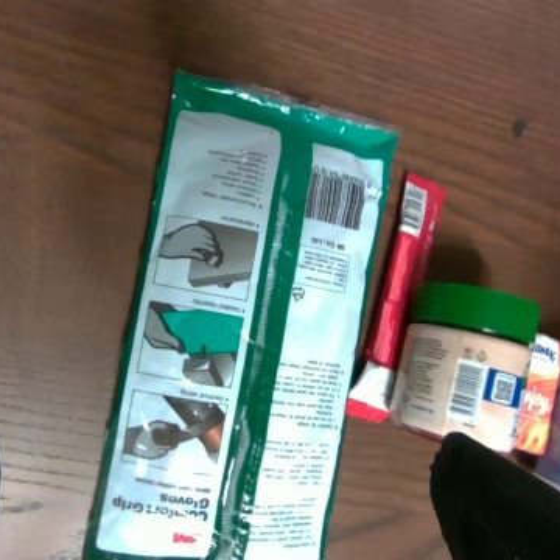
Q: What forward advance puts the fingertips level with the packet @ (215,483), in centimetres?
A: 12 centimeters.
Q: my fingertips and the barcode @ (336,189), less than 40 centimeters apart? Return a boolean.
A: True
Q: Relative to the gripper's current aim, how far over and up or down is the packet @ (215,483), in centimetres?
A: 0 centimeters left; 14 centimeters down.
